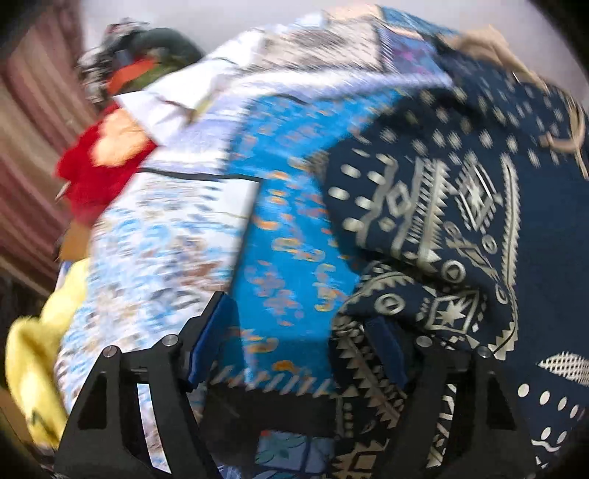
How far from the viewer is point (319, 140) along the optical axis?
17.1cm

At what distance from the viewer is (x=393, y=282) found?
0.106 m

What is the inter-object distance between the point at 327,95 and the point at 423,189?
14.4 centimetres

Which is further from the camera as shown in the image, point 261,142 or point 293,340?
point 261,142

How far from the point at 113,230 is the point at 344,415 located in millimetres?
180

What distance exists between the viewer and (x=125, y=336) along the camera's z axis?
84 millimetres

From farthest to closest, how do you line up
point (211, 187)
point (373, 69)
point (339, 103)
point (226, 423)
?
point (373, 69) → point (339, 103) → point (211, 187) → point (226, 423)

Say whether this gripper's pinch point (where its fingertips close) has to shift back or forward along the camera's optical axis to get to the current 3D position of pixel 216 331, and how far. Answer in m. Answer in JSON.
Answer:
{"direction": "back", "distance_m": 0.044}

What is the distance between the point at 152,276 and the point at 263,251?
0.067 metres

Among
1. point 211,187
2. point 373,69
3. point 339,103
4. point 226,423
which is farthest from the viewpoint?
point 373,69

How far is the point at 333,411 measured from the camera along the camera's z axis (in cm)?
9.4

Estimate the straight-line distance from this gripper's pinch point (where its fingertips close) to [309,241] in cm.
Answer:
3.3

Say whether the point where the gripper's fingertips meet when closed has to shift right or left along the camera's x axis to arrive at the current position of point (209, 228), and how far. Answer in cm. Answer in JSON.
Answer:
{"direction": "left", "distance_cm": 5.3}

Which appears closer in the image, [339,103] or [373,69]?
[339,103]

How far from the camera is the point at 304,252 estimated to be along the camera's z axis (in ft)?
0.438

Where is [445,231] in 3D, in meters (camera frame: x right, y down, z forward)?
(0.088, -0.003, 0.112)

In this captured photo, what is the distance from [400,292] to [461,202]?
0.079 metres

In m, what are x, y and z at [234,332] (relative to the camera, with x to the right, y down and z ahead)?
(-0.032, 0.051, 0.109)

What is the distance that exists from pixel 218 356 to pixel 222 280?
1.66 inches

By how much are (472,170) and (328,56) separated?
28.5cm

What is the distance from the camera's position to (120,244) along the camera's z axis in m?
0.109

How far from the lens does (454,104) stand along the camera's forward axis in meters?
0.126

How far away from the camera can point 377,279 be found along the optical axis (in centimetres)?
11.2

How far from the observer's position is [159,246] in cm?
11.8

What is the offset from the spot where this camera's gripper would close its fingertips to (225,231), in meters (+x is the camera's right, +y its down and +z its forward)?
(-0.042, -0.038, 0.003)

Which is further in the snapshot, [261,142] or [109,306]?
[261,142]

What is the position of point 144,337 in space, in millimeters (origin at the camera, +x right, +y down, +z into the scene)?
(-77, 52, 88)
